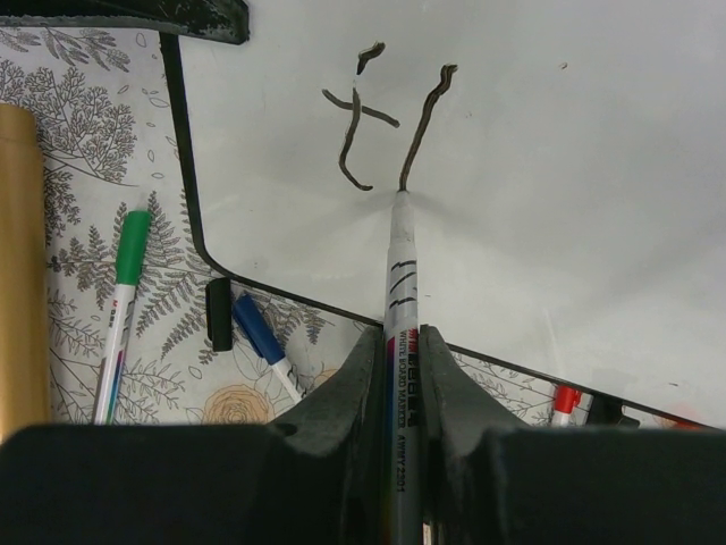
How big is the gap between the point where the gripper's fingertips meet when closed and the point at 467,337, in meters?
0.13

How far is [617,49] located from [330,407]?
0.11 metres

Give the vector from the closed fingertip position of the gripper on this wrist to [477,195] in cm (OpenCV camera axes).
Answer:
(2.9, -4.8, 2.5)

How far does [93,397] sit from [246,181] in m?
0.17

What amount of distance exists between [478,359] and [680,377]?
11.0 centimetres

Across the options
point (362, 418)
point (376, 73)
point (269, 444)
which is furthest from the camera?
point (376, 73)

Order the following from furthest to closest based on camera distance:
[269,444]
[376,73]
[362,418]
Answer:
1. [376,73]
2. [362,418]
3. [269,444]

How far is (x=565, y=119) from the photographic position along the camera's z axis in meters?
0.14

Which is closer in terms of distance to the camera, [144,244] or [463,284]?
[463,284]

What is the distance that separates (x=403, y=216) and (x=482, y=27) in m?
0.07

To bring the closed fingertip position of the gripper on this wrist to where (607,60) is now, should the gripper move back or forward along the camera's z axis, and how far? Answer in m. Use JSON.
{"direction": "back", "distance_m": 0.028}

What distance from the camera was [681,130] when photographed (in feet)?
0.42

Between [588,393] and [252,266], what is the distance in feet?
0.68

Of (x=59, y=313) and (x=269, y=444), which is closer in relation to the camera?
(x=269, y=444)

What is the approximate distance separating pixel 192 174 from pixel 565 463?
20.4cm

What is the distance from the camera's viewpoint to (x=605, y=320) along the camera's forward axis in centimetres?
21.5

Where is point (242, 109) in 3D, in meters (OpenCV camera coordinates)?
(-0.041, -0.056, 0.172)

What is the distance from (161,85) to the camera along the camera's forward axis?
300mm

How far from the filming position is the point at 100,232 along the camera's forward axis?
0.29m

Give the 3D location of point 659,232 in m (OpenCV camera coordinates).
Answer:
(0.103, -0.014, 0.162)

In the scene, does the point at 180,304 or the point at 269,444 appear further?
the point at 180,304

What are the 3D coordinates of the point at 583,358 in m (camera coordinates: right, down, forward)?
(0.116, 0.045, 0.248)

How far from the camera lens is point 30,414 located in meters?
0.25

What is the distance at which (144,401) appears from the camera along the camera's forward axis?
28.6 cm

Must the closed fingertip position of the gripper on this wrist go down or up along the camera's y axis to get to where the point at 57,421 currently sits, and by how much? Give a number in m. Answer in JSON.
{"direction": "down", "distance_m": 0.062}

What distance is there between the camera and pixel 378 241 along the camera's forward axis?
214mm

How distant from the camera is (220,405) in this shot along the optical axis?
28.8 centimetres
